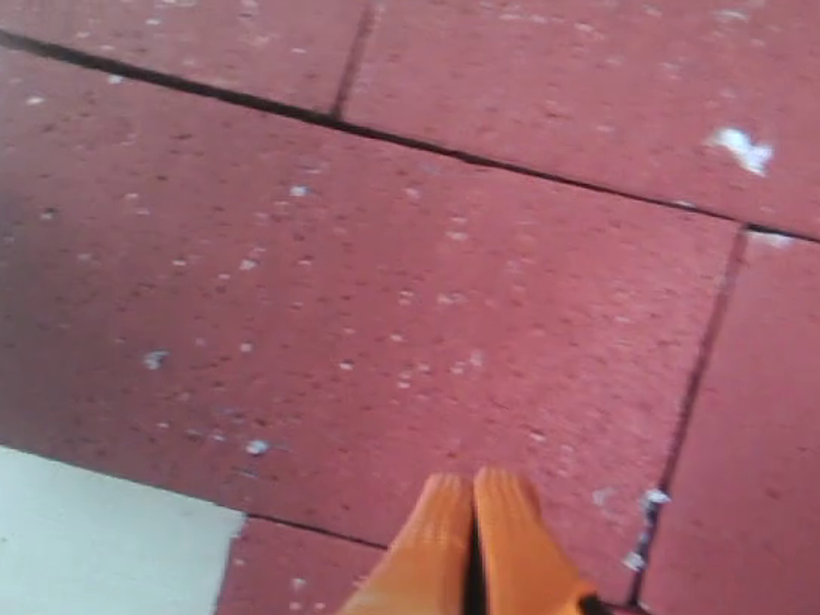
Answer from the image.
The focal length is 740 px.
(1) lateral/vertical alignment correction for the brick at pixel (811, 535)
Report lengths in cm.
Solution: right by 9.8 / down by 6.1
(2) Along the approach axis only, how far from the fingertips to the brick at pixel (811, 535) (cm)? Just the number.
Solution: 8.1
